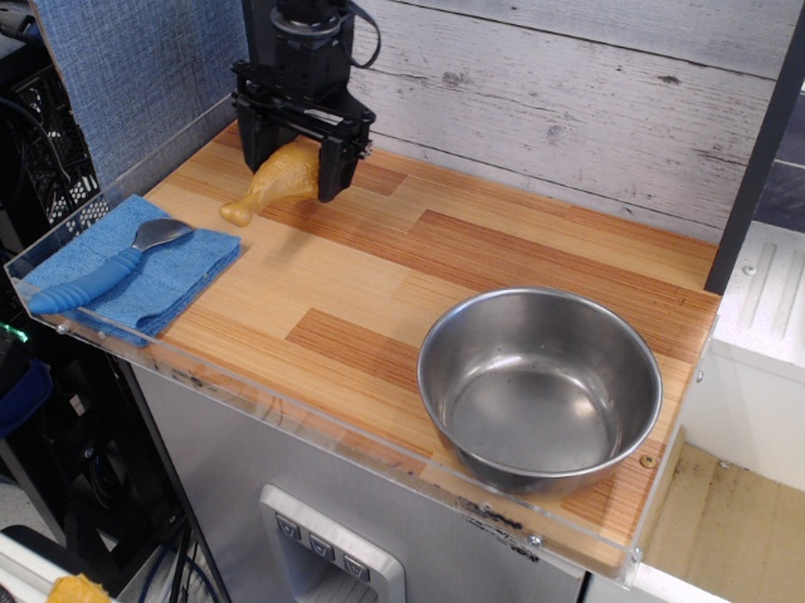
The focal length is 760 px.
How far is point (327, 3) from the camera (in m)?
0.427
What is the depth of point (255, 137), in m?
0.499
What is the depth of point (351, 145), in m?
0.472
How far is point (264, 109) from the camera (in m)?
0.490
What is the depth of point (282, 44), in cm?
44.6
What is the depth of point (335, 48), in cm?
45.8
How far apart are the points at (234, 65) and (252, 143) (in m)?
0.049
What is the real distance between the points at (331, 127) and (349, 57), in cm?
4.5
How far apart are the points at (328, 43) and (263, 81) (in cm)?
5.2
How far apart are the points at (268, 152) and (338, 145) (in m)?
0.078
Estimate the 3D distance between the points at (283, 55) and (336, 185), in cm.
8.4
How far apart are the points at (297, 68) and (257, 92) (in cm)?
4.6
